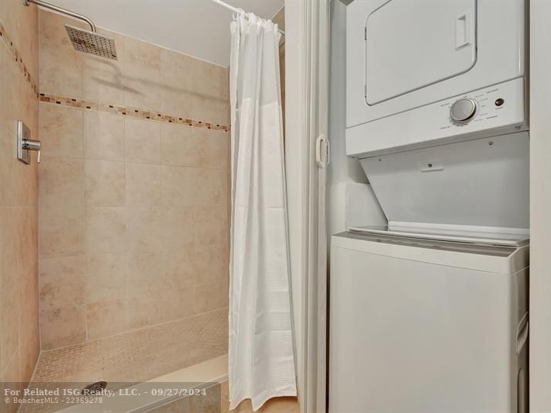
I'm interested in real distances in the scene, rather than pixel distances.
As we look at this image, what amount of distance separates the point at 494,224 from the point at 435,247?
30 cm

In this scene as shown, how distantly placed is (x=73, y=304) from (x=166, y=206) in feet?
2.79

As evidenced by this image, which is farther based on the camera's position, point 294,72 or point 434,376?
point 294,72

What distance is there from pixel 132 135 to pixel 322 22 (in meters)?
1.45

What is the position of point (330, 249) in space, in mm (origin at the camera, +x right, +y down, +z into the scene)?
(227, 181, 1078)

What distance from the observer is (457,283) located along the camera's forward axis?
0.63m

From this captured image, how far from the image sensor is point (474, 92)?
2.37ft

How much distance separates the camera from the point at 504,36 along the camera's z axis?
0.66 metres

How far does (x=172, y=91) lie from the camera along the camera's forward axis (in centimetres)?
197

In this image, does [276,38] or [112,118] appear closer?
[276,38]

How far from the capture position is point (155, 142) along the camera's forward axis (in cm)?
190

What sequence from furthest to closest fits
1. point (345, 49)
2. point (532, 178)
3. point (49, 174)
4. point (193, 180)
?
1. point (193, 180)
2. point (49, 174)
3. point (345, 49)
4. point (532, 178)

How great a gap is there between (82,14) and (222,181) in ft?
4.53

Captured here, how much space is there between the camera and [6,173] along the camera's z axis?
956 mm

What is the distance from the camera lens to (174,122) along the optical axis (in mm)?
1982

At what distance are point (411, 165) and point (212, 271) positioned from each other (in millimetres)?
1737

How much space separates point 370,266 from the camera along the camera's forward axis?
834mm

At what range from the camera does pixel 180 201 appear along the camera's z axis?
6.63 feet

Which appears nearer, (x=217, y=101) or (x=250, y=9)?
(x=250, y=9)

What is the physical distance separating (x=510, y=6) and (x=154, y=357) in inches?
81.4

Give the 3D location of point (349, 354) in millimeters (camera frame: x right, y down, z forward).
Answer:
(258, 521, 913)

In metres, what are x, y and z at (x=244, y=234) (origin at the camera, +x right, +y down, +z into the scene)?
(-0.14, 0.12, 1.12)

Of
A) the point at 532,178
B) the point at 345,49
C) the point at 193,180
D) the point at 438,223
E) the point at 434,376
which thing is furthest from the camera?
the point at 193,180
